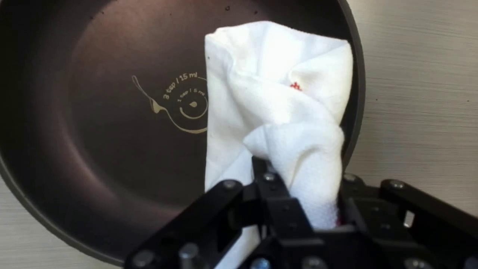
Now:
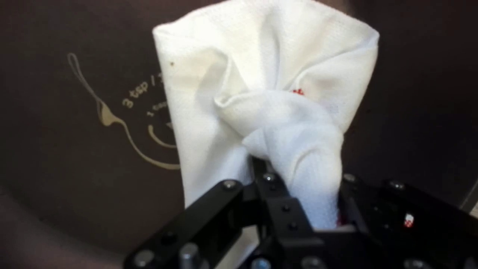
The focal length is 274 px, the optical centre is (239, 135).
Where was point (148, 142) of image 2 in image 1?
[181, 118]
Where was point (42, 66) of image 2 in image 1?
[118, 86]
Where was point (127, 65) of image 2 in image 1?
[162, 75]
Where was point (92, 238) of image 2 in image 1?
[158, 194]
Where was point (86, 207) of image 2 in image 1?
[151, 172]
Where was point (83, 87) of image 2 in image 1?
[141, 93]
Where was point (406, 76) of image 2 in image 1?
hidden
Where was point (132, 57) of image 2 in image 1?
[164, 70]
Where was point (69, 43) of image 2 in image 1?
[131, 70]
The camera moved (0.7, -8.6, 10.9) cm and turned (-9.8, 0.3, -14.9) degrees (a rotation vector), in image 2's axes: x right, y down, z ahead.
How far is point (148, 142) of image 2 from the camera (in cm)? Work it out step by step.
Match in image 1: (181, 118)
Lens distortion: small
Corrected for the turn = (181, 118) rotated by (9.8, -0.3, 14.9) degrees = (190, 55)
Parallax in y = 55 - 142 = -87 px
Pixels from centre = 55 - 135 = -80 px
Depth = (focal length * move down - pixels from centre * move ahead) / parallax = (274 * (-8.6) - (-80) * 10.9) / (-87) = (-2356.4 - (-872)) / (-87) = -1484.4 / (-87) = 17.1 cm
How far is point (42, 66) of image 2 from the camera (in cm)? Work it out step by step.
Match in image 1: (118, 86)
Lens distortion: small
Corrected for the turn = (118, 86) rotated by (9.8, -0.3, 14.9) degrees = (133, 4)
Parallax in x = 133 - 42 = 91 px
Pixels from centre = 133 - 239 = -106 px
Depth = (focal length * move right - pixels from centre * move ahead) / parallax = (274 * 0.7 - (-106) * 10.9) / 91 = (191.8 - (-1155.4)) / 91 = 1347.2 / 91 = 14.8 cm
